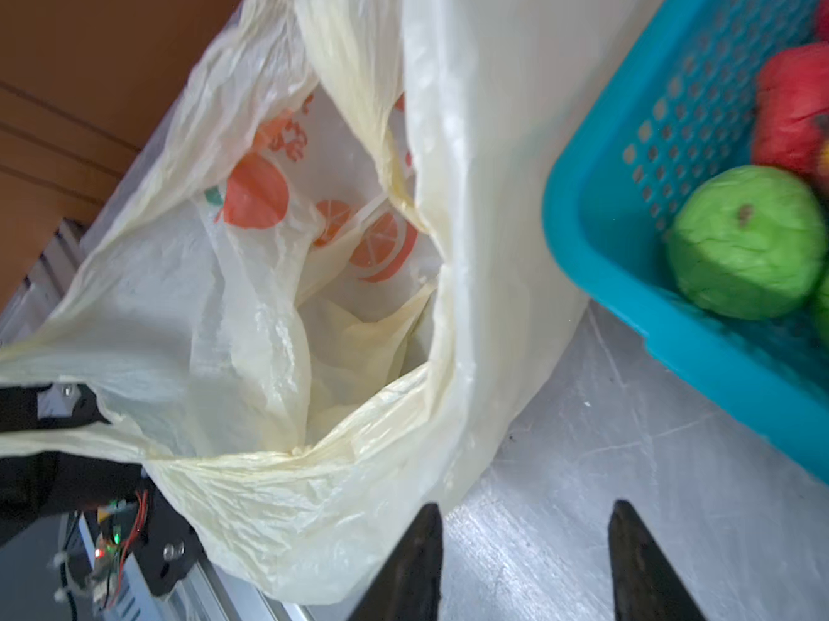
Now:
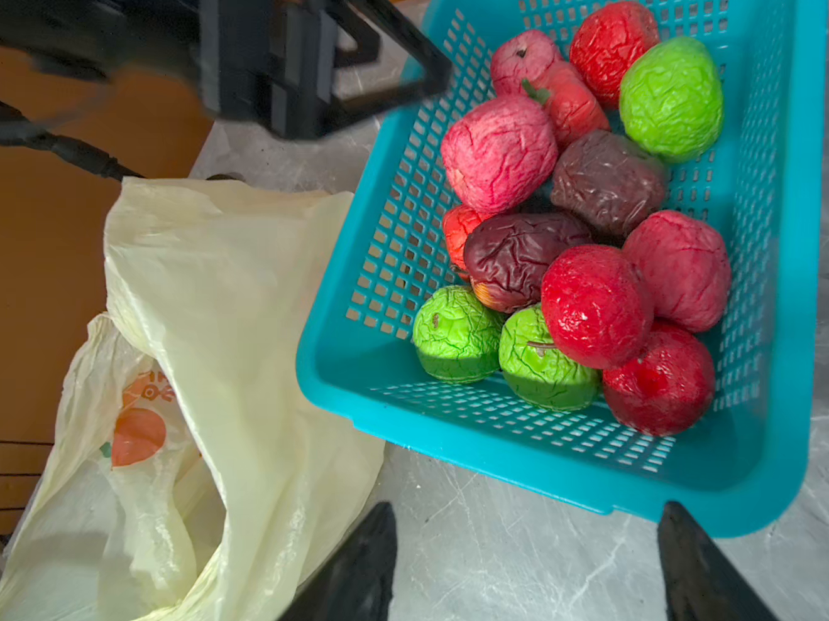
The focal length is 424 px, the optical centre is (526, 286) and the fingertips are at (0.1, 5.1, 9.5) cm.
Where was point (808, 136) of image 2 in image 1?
out of view
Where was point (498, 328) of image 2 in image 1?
[828, 259]
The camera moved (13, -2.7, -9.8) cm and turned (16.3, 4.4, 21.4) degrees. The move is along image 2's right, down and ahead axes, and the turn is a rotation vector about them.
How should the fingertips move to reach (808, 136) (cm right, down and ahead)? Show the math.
In image 1: out of view, so can't triangulate
Estimated depth ~ 18.3 cm
Right of the camera ~ 12.2 cm
Down from the camera ~ -6.1 cm
Offset = (right, down, depth) - fingertips = (12.2, -6.1, 18.3) - (0.1, 5.1, 9.5) = (12.1, -11.2, 8.8) cm
Is that point where the fingertips would close? no
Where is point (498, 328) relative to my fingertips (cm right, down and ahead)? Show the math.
In image 1: (828, 259)
Lens distortion: small
Without the rotation = (828, 259) rotated by (-16.3, -4.4, -21.4) degrees = (772, 279)
Disparity in x = 772 - 498 = 274 px
Pixels from centre = 772 - 526 = 246 px
Depth = (focal length * move right - pixels from centre * move ahead) / disparity = (424 * 13 - 246 * (-9.8)) / 274 = (5512 - (-2410.8)) / 274 = 7922.8 / 274 = 28.9 cm
Right of the camera ~ -2.0 cm
Down from the camera ~ 2.6 cm
Offset = (right, down, depth) - fingertips = (-2.0, 2.6, 28.9) - (0.1, 5.1, 9.5) = (-2.1, -2.5, 19.4) cm
Is that point where the fingertips would close? no
